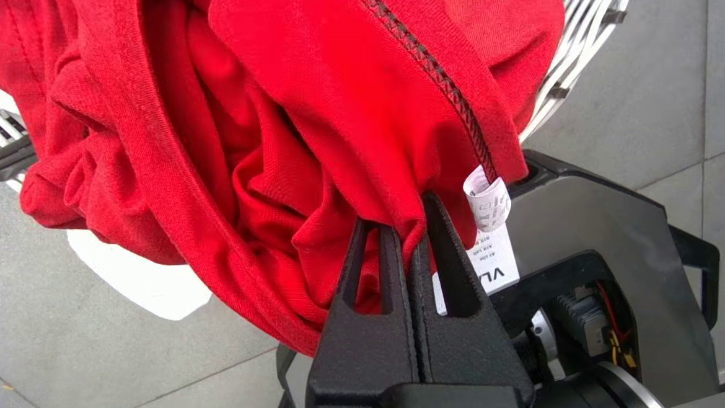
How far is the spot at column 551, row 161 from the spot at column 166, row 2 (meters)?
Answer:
0.351 m.
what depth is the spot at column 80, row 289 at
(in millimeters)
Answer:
595 mm.
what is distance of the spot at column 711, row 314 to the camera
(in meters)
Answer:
0.502 m.
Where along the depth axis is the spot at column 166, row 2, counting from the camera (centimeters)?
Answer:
11.7 cm.
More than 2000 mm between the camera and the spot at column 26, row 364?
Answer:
No.
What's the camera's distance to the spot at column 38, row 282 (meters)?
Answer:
0.580 m.
